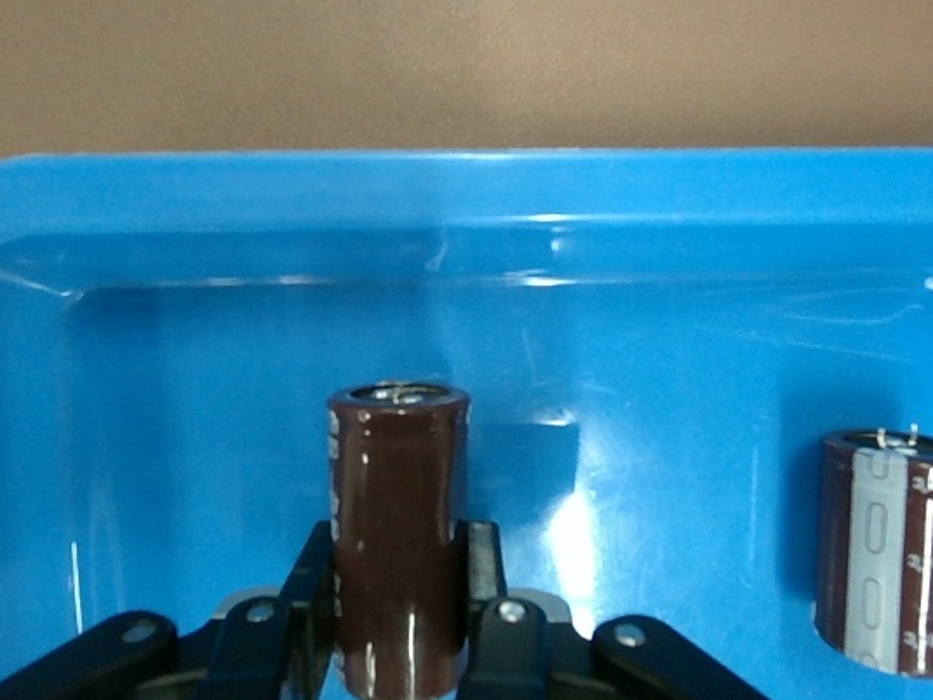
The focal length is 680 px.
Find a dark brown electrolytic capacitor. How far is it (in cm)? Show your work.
Location: (399, 432)
Edge pixels: (335, 545), (460, 545)
Size in the image = 460 - 335 = 125 px
True size ≈ 2.4 cm
Depth = focal length · true size / size in the image = 680 · 2.4 / 125 = 13.1 cm
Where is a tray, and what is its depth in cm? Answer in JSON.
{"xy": [120, 333], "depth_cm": 15.0}
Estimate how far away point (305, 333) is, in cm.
15.2
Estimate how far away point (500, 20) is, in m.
0.15
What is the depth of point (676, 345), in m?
0.16
